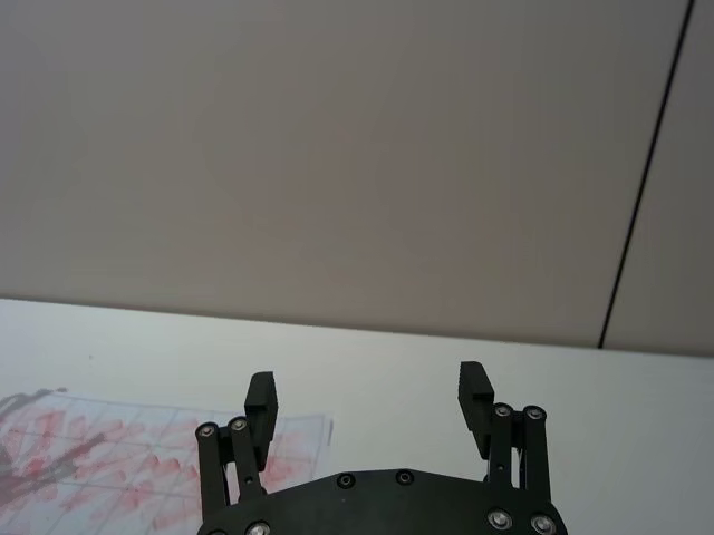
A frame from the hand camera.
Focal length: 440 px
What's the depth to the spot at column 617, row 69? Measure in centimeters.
33.7cm

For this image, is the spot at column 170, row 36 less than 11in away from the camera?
no

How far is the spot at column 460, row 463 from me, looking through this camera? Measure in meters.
0.330m

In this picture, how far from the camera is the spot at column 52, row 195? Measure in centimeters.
44.3cm

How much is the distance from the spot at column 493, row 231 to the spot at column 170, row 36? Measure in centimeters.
32.8cm

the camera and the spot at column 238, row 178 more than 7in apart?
yes

